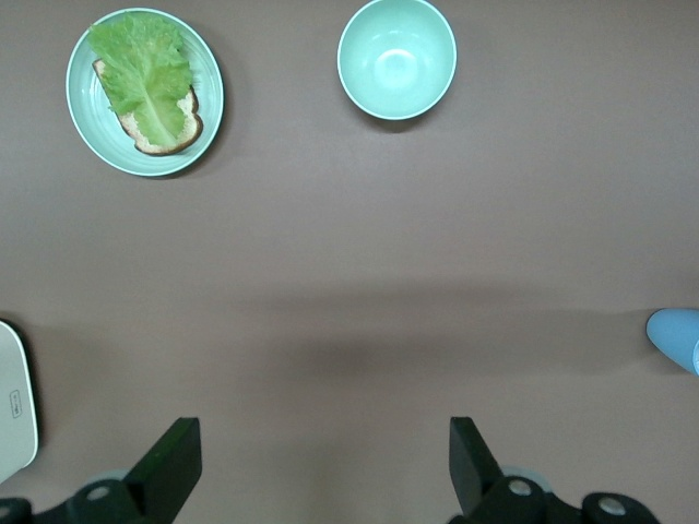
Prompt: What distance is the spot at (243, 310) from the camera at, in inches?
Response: Maybe 23.2 in.

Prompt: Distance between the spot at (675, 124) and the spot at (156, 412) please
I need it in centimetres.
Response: Close to 80.4 cm.

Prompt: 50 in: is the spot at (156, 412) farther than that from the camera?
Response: nope

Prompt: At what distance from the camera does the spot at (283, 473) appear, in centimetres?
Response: About 62.8 cm.

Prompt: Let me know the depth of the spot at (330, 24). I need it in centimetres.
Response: Close to 52.6 cm.

